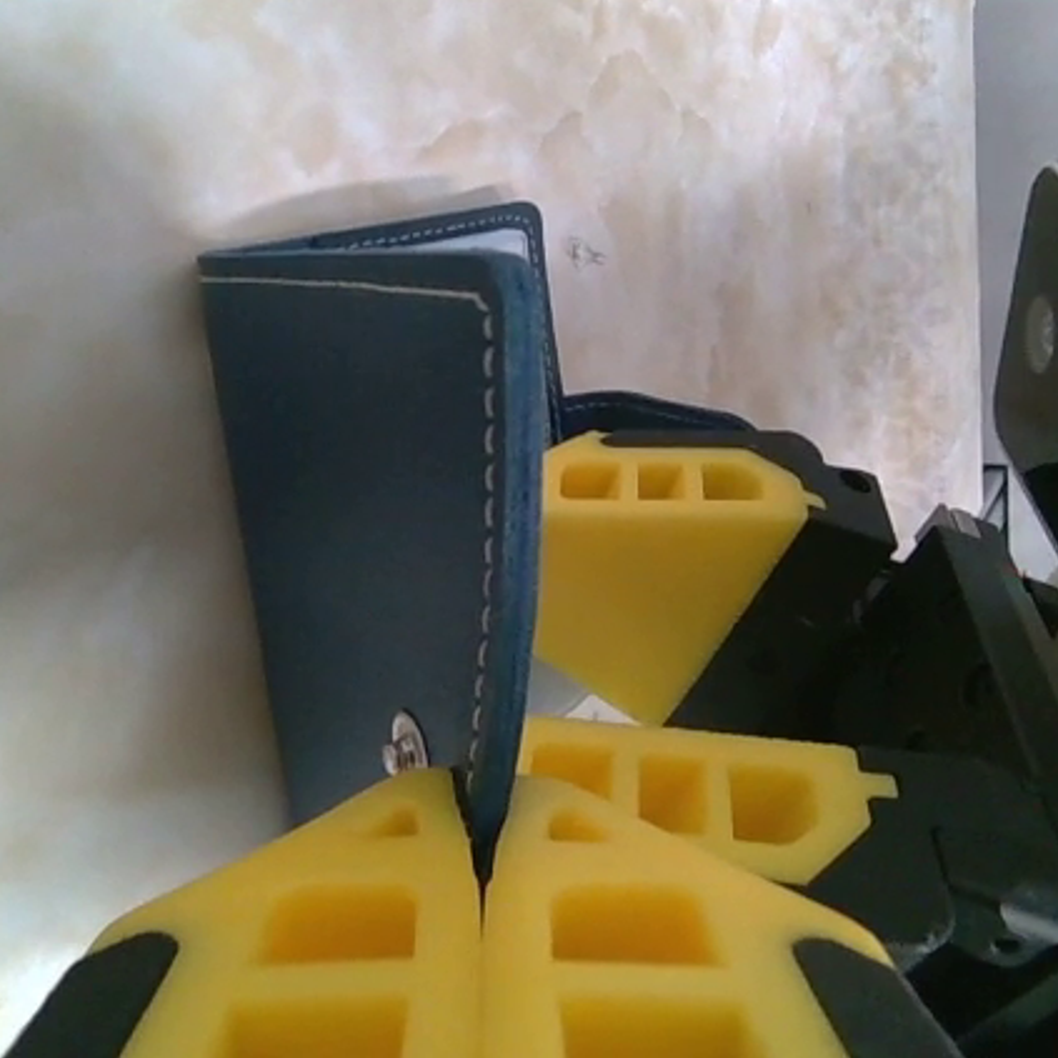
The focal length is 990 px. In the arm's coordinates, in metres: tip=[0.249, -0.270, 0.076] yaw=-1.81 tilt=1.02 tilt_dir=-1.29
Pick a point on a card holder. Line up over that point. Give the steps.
Card holder: at (368, 513)
Where the gripper would land: (99, 723)
Error right in the picture ≈ 0.002 m
Error up in the picture ≈ 0.029 m
Picture right, in the arm's axes = (cos(yaw), sin(yaw)) = (cos(-1.81), sin(-1.81)) = (-0.237, -0.972)
Picture up, in the arm's axes = (-sin(yaw), cos(yaw)) = (0.972, -0.237)
Move = error right · picture right + error up · picture up = 0.002 · (-0.237, -0.972) + 0.029 · (0.972, -0.237) = (0.028, -0.009) m
Goal = tip + move = (0.249, -0.270) + (0.028, -0.009) = (0.277, -0.279) m
Length of the move = √(0.028² + (-0.009)²) = 0.029 m
Already lined up (within 0.02 m)? 0.029 ≥ 0.02, so no
